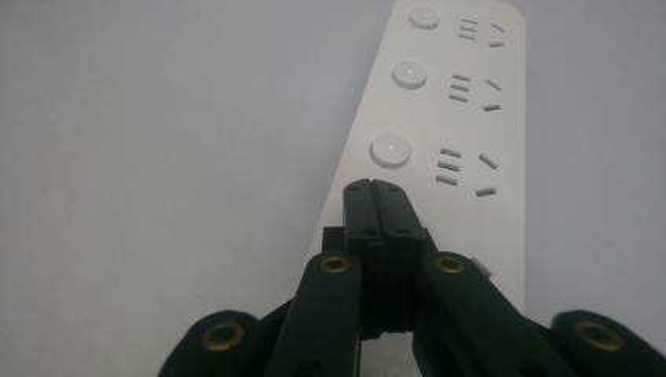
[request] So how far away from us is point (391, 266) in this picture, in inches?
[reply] 2.9
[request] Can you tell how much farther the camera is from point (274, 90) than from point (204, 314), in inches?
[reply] 2.4
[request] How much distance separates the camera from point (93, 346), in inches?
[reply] 4.6
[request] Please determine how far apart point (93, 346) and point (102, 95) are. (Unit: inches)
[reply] 4.9
